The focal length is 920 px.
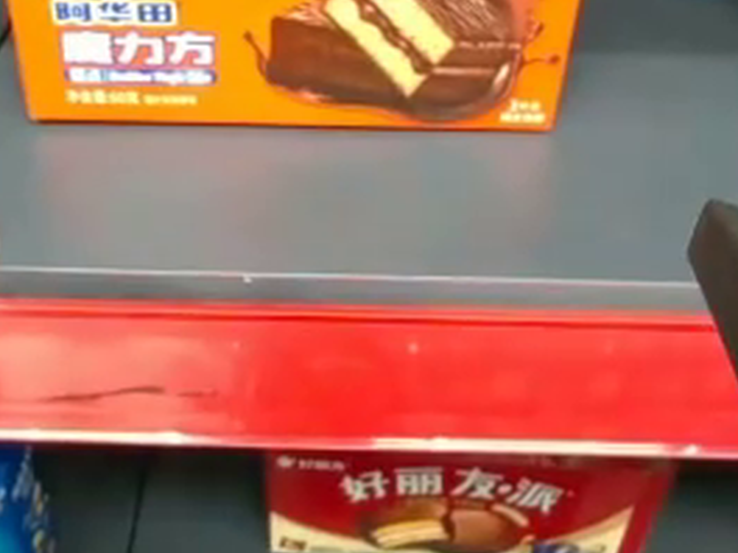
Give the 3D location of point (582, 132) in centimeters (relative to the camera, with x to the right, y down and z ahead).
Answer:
(7.3, -5.0, 32.0)

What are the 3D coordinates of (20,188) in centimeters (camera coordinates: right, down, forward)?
(-10.8, -2.7, 27.3)

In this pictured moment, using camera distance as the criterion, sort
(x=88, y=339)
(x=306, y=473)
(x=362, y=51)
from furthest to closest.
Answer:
1. (x=306, y=473)
2. (x=362, y=51)
3. (x=88, y=339)

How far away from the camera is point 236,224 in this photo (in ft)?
0.88

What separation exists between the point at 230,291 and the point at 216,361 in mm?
20

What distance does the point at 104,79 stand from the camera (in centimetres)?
29.9

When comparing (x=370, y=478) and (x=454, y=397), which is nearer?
(x=454, y=397)

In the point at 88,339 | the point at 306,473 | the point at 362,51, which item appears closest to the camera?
the point at 88,339

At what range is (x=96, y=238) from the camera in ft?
0.84

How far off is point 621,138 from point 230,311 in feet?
0.50

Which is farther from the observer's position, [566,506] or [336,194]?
[566,506]

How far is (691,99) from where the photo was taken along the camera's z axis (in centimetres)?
34.1

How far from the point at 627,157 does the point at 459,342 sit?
0.10 m

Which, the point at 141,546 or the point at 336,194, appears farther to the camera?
the point at 141,546

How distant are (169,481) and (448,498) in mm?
215

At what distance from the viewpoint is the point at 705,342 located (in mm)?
258

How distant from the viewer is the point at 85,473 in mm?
687

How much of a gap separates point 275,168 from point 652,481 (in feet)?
1.38

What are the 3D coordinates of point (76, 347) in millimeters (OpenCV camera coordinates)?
(-80, 20, 245)

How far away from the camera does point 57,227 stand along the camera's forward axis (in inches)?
10.20

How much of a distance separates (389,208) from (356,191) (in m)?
0.01

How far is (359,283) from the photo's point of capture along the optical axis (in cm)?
25.2

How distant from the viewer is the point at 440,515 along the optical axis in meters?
0.64
